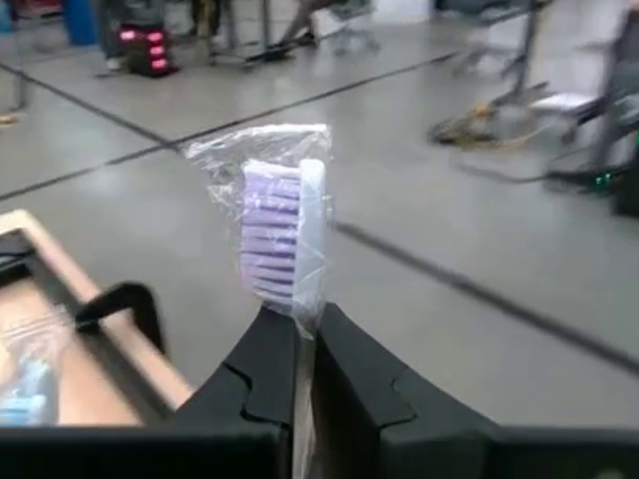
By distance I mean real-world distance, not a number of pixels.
The spot at (609, 127) and the spot at (313, 36) sit about three hundred thirty centimetres from each other.
Along the camera's viewing axis, the spot at (407, 160) is three hundred one centimetres out.
The camera is separated from the wrapped toothbrush at (283, 223) by ten centimetres.
Measured point to point, the spot at (391, 192) and the wrapped toothbrush at (283, 223) are two hundred sixty centimetres apart.
The photo places the spot at (313, 36) at a depth of five hundred twenty-two centimetres.
